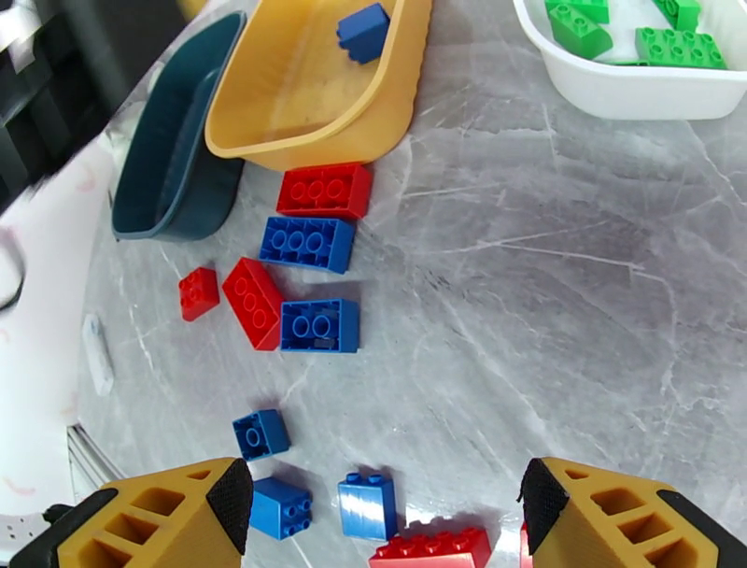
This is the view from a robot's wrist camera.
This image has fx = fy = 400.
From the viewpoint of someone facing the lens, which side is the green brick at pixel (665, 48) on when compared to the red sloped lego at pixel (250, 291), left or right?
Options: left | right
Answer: left
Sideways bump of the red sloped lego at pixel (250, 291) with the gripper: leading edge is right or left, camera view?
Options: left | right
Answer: left
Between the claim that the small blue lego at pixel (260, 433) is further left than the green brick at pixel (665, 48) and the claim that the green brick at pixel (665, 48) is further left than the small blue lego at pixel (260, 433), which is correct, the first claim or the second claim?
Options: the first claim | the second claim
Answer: the first claim
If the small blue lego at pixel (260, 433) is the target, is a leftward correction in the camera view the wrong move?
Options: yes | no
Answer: no
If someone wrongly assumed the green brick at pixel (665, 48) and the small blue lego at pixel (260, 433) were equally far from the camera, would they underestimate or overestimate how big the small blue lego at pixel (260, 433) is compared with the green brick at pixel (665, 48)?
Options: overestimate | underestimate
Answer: underestimate
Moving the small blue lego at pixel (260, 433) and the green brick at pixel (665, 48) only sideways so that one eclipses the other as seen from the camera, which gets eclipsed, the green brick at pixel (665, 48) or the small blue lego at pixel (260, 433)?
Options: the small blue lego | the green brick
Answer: the small blue lego
